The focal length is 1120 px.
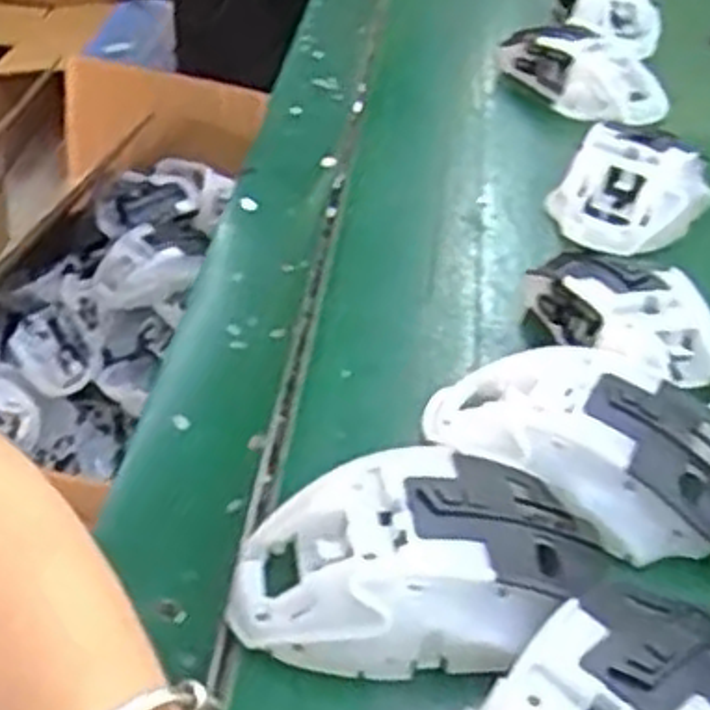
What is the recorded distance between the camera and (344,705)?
334 millimetres

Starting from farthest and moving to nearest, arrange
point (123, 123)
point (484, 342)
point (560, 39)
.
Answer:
point (123, 123) → point (560, 39) → point (484, 342)

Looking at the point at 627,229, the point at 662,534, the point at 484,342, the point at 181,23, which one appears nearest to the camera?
the point at 662,534

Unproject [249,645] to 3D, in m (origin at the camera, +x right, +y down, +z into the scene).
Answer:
(-0.032, 0.088, 0.346)

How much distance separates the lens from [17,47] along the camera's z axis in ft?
6.252

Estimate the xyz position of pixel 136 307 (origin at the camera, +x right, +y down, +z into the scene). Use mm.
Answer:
(-187, -41, 955)

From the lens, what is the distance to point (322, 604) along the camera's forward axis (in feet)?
1.108

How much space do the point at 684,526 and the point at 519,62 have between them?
1.296 ft

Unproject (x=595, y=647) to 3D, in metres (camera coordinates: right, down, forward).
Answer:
(0.065, 0.078, 0.309)

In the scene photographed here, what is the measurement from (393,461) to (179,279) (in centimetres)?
62.4

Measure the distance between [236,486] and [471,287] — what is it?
6.61 inches

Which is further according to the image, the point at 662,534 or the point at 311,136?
the point at 311,136

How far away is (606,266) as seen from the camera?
48.0 centimetres

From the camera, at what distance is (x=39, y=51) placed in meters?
1.890

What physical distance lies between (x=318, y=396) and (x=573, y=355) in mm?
102

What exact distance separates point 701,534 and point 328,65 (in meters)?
0.430

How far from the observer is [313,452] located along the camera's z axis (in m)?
0.426

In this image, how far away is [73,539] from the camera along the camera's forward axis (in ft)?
1.032

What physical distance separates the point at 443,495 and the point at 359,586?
39 mm

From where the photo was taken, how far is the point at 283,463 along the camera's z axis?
1.373 ft

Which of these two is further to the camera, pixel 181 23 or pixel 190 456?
pixel 181 23

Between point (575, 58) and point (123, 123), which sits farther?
point (123, 123)

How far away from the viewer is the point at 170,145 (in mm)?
1095
